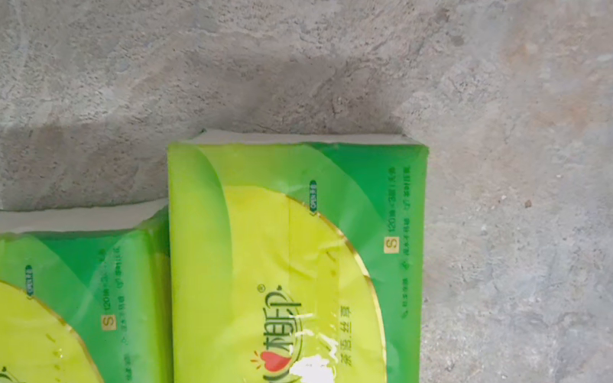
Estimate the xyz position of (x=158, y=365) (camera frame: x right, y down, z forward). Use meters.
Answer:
(-0.058, 0.063, 0.202)

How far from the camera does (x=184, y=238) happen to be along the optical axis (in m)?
0.19

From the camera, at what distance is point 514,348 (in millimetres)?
258

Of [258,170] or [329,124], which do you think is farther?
[329,124]

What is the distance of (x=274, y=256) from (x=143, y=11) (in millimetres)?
132

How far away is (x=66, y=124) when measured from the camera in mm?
248

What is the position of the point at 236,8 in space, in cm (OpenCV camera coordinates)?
(-3.4, -8.1, 23.7)

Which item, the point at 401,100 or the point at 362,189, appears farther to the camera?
the point at 401,100

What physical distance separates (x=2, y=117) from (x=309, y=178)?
166mm

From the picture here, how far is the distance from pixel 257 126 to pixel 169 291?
0.08 m

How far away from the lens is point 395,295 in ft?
0.62

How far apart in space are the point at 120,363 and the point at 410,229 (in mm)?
118

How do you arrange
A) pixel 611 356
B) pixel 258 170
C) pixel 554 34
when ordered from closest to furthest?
pixel 258 170 < pixel 554 34 < pixel 611 356

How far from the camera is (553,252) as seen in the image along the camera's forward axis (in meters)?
0.25

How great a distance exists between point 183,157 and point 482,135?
0.463ft

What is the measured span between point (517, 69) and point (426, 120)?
0.05 meters

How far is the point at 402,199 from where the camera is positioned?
0.19 m

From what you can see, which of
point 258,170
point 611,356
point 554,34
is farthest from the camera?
point 611,356

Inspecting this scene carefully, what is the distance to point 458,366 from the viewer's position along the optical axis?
10.26 inches

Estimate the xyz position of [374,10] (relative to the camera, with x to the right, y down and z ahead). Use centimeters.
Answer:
(3.1, -7.9, 23.6)

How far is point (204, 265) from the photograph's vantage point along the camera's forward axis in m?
0.19

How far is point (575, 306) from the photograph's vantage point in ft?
0.84
